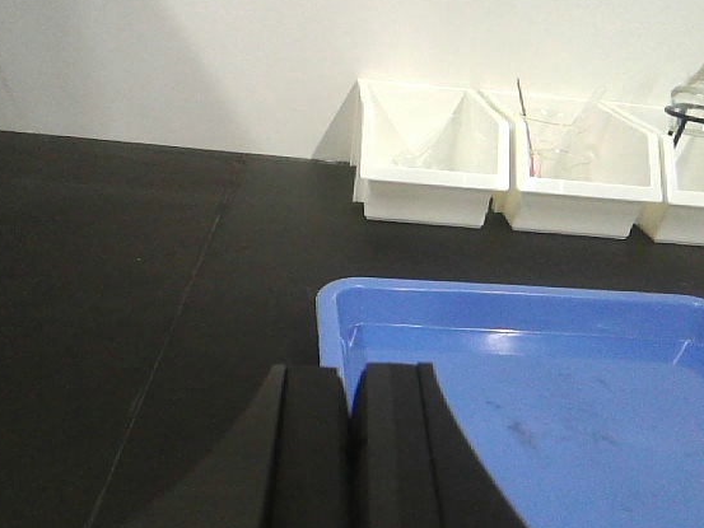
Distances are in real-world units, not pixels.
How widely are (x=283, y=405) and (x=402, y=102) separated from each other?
30.31 inches

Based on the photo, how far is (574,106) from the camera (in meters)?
0.834

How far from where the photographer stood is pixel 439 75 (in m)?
0.821

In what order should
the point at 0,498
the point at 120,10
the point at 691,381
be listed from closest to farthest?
1. the point at 0,498
2. the point at 691,381
3. the point at 120,10

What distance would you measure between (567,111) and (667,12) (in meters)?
0.171

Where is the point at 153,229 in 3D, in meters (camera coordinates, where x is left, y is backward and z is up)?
(0.194, -0.612, 0.034)

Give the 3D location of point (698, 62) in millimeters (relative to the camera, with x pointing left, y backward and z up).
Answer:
(-463, -829, 269)

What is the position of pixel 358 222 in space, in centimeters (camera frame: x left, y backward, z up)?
(-0.7, -67.6, 4.5)

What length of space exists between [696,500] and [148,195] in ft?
1.887

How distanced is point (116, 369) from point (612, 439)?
324 mm

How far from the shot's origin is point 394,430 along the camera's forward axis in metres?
0.092

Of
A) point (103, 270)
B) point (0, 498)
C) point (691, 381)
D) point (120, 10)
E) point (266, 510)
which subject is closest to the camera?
point (266, 510)

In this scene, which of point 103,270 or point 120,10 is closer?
point 103,270

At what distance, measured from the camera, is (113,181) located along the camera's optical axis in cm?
71.3

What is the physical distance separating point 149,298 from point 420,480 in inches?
17.72

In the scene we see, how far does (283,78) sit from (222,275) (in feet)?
1.211

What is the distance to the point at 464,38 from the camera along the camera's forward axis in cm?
80.1

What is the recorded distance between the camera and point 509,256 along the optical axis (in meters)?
0.624

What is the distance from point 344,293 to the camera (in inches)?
18.52

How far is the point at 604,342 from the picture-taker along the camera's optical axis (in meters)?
0.496

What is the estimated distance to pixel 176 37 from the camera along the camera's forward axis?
2.564 feet

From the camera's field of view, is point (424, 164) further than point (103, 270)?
Yes

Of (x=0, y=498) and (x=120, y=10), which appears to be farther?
(x=120, y=10)
